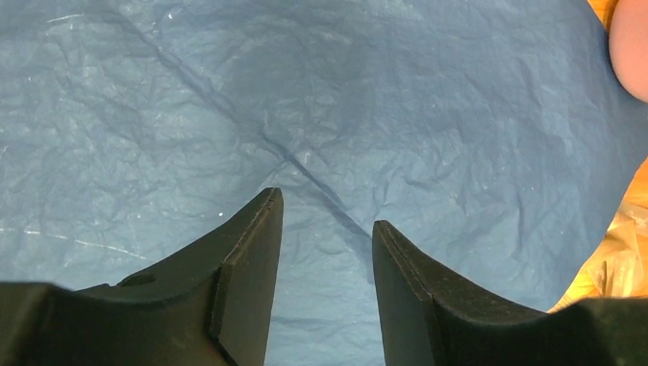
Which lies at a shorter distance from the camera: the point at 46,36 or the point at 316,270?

The point at 46,36.

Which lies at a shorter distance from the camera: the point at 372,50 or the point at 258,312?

The point at 258,312.

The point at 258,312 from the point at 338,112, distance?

208 millimeters.

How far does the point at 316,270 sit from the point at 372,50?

170 millimeters.

